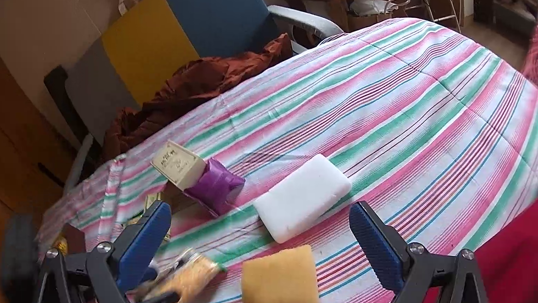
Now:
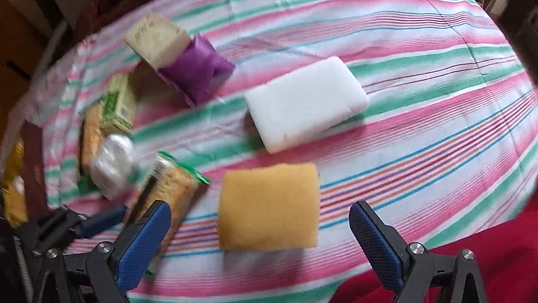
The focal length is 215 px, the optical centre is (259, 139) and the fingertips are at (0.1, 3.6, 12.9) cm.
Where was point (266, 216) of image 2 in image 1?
[277, 288]
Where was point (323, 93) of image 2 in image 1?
[312, 188]
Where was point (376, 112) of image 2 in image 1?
[362, 188]
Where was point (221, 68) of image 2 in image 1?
[233, 183]
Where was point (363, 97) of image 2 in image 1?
[345, 181]
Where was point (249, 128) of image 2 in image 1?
[262, 227]
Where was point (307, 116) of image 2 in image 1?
[303, 208]
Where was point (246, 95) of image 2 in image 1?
[254, 203]
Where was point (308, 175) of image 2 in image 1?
[305, 253]
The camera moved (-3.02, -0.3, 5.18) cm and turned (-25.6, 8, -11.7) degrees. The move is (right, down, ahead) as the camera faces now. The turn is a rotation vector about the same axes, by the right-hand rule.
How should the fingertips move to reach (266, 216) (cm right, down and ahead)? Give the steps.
Match in image 1: (277, 288)
Lens distortion: too large to triangulate
Estimated depth ≈ 12.7 cm
Right of the camera ≈ 0.4 cm
Down from the camera ≈ 4.8 cm
From the fingertips = (right, down, depth) − fingertips = (0.4, 4.8, 12.7) − (0.1, 3.6, 12.9) = (0.3, 1.2, -0.2) cm
Between the fingers? maybe
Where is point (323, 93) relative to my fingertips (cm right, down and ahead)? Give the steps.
Match in image 1: (312, 188)
Lens distortion: small
Corrected for the turn = (312, 188) rotated by (25.6, -8, 11.7) degrees = (280, 97)
Shift in x = 280 − 323 = -43 px
Pixels from centre = 280 − 259 = 21 px
Depth = (focal length × move right − pixels from centre × move ahead) ÷ shift = (215 × (-3.02) − 21 × 5.18) ÷ (-43) = (-649.3 − 108.78) ÷ (-43) = -758.08 ÷ (-43) = 17.6 cm
Right of the camera ≈ 5.5 cm
Down from the camera ≈ -4.0 cm
From the fingertips = (right, down, depth) − fingertips = (5.5, -4.0, 17.6) − (0.1, 3.6, 12.9) = (5.4, -7.6, 4.7) cm
Between the fingers? no
